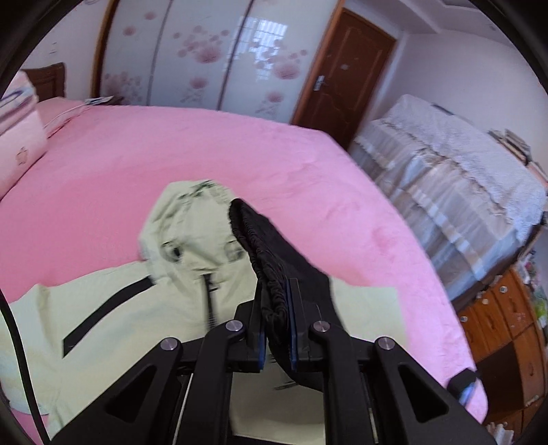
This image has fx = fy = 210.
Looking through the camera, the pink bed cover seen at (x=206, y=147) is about 70 centimetres away.
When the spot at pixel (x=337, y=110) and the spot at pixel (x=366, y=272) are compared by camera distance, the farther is the spot at pixel (x=337, y=110).
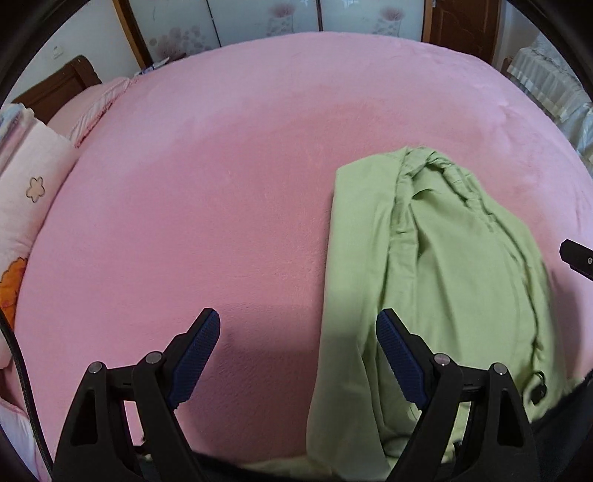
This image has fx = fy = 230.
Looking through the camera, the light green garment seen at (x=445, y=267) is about 14 centimetres away.
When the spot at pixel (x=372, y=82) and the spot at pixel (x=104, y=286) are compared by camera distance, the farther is the spot at pixel (x=372, y=82).
